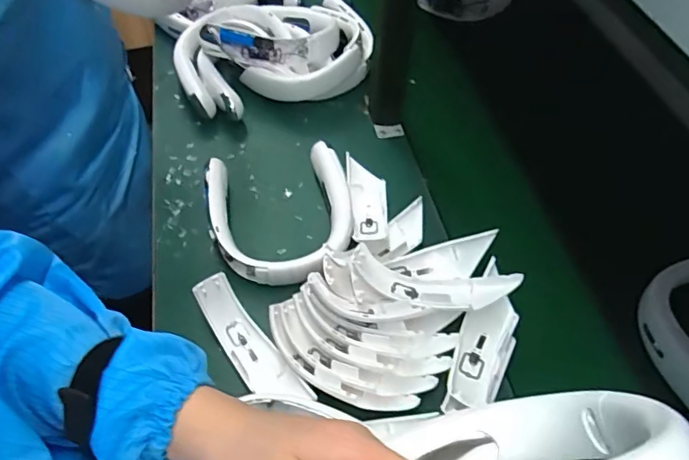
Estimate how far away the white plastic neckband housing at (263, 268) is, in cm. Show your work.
Edge pixels: (207, 213), (352, 213)
Actual span ≈ 19.1 cm
Span in the image = 352 - 207 = 145 px
Focal length ≈ 520 px
Depth = focal length × actual span / span in the image = 520 × 19.1 / 145 = 68.5 cm
